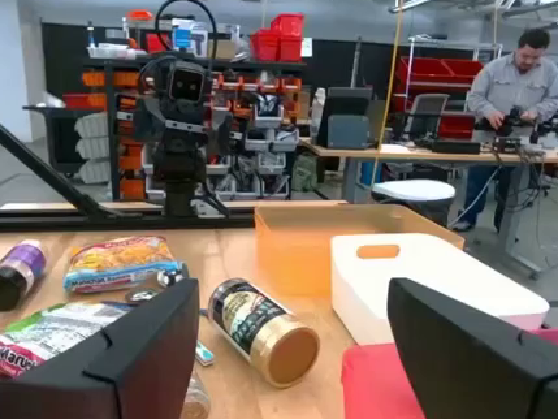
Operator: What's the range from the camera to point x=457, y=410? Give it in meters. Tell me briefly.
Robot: From the lens, point x=457, y=410 is about 0.08 meters away.
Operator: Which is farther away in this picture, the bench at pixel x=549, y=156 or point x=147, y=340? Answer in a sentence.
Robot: Between point x=147, y=340 and the bench at pixel x=549, y=156, the one that lies farther from the camera is the bench at pixel x=549, y=156.
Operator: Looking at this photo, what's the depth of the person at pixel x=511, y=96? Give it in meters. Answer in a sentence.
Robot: By my estimate, the person at pixel x=511, y=96 is 2.75 meters from the camera.
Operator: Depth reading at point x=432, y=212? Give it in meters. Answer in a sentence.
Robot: The distance between the camera and point x=432, y=212 comes out to 2.24 meters.
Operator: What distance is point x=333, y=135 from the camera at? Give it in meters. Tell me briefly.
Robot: The range from the camera to point x=333, y=135 is 2.40 meters.
